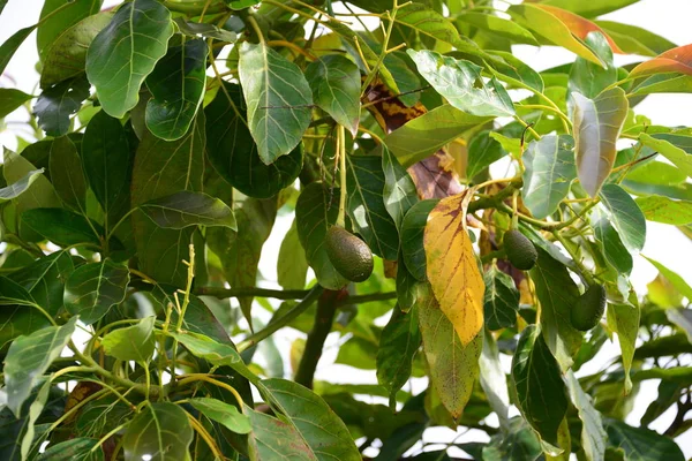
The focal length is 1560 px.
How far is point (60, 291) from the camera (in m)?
1.866
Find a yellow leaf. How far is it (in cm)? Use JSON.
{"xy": [454, 267], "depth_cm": 173.5}
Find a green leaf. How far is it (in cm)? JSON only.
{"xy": [159, 183], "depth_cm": 195.3}
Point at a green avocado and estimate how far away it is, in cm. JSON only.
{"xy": [348, 254], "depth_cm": 175.5}
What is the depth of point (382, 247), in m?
1.873
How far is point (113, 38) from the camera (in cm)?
180.8
